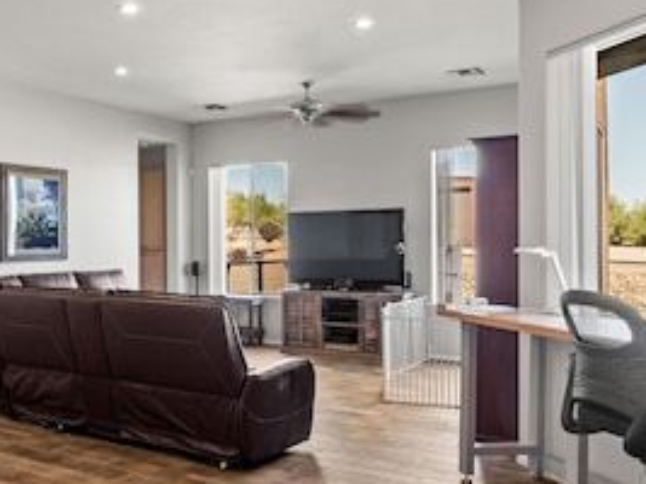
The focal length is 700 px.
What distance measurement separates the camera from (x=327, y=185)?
361 inches

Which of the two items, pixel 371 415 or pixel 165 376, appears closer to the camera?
pixel 165 376

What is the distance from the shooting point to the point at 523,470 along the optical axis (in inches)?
172

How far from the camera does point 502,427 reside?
4.69 metres

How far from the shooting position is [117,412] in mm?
4498

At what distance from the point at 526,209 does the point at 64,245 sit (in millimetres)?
5269

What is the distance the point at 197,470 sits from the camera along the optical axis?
4.09 metres

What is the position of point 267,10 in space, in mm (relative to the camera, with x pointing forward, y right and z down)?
(5220, -445, -1687)

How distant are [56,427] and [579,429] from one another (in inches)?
135

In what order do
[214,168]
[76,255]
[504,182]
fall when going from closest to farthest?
1. [504,182]
2. [76,255]
3. [214,168]

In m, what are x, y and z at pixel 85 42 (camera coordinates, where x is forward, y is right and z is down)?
(5.71, -2.02, -1.69)

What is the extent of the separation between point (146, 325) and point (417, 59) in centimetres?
398

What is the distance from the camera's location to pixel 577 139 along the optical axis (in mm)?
4347

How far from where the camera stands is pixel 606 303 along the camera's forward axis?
9.17 feet

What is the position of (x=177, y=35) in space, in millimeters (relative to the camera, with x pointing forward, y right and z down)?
(5671, -1213, -1688)

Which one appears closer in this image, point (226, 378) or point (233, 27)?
point (226, 378)

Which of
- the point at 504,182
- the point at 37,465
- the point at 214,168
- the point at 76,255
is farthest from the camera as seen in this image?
the point at 214,168

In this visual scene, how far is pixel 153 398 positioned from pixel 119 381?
0.98 ft

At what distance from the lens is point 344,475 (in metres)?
4.14

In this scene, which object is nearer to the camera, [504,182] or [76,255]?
[504,182]

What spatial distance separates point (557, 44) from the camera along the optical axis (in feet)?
14.1

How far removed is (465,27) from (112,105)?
4.49 metres

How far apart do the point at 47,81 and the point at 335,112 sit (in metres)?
3.03
